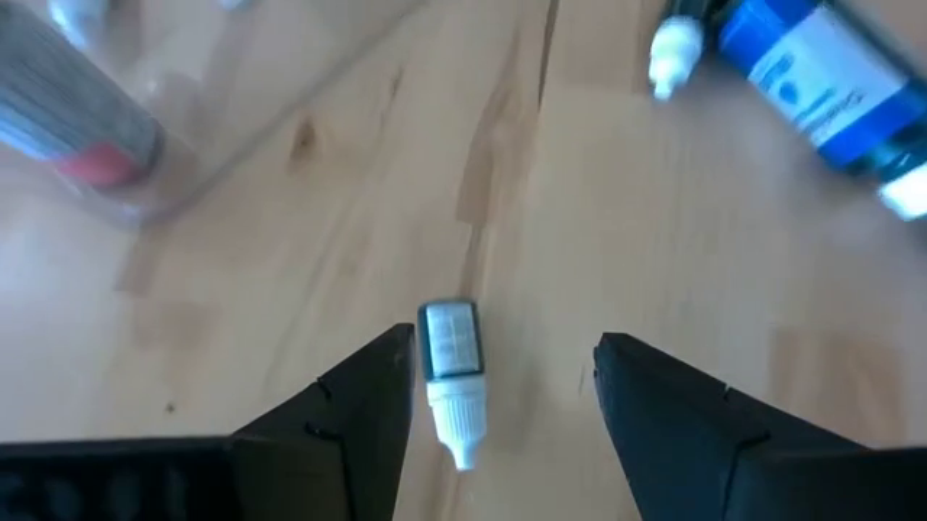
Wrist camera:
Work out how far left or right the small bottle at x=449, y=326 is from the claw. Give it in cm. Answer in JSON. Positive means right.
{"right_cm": -1.5}
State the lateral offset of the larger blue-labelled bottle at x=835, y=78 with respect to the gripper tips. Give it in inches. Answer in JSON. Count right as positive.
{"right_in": 4.2}
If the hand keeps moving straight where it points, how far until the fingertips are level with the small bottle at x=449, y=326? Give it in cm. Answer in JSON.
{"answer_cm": 2.6}
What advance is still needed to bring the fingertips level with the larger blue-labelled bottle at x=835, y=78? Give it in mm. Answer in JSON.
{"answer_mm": 65}
